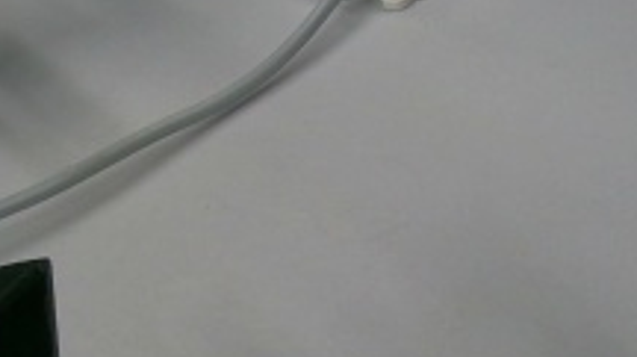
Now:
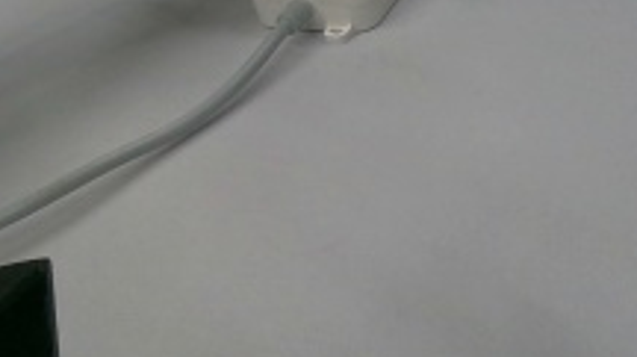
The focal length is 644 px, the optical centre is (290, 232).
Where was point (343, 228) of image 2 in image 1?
[399, 215]
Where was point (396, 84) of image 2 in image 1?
[460, 55]
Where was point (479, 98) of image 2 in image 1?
[553, 73]
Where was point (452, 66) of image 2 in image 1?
[523, 36]
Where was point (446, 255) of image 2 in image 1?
[514, 249]
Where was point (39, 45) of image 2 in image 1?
[81, 8]
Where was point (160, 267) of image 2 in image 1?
[202, 249]
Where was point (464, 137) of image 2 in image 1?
[535, 116]
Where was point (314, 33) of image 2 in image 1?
out of view
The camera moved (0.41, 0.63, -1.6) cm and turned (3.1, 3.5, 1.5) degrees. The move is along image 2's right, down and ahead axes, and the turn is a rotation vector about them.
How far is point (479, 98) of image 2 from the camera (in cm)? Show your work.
Same point in image 1: (553, 73)
Lens distortion: small
Corrected for the turn = (553, 73) rotated by (-3.1, -3.5, -1.5) degrees = (502, 107)
Parallax in x = 502 - 479 = 23 px
Pixels from centre = 502 - 290 = 212 px
Depth = (focal length * move right - pixels from centre * move ahead) / parallax = (644 * 0.41 - 212 * (-1.6)) / 23 = (264.04 - (-339.2)) / 23 = 603.24 / 23 = 26.2 cm
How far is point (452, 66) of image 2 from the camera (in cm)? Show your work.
Same point in image 1: (523, 36)
Lens distortion: small
Corrected for the turn = (523, 36) rotated by (-3.1, -3.5, -1.5) degrees = (472, 72)
Parallax in x = 472 - 452 = 20 px
Pixels from centre = 472 - 290 = 182 px
Depth = (focal length * move right - pixels from centre * move ahead) / parallax = (644 * 0.41 - 182 * (-1.6)) / 20 = (264.04 - (-291.2)) / 20 = 555.24 / 20 = 27.8 cm
